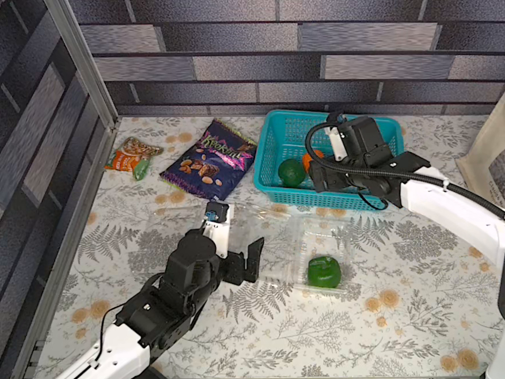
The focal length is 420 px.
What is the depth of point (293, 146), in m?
1.153
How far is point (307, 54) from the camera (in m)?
1.113
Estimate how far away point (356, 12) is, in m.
1.031
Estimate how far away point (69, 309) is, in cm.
88.4
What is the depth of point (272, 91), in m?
1.214
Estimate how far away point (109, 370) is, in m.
0.508
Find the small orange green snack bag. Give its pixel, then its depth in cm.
(134, 156), 109.1 cm
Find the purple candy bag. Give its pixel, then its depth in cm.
(213, 165), 105.5 cm
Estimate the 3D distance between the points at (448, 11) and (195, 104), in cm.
73.5
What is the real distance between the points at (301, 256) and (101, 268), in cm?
45.3
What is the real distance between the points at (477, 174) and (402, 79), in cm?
33.0
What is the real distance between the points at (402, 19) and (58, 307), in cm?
102.8
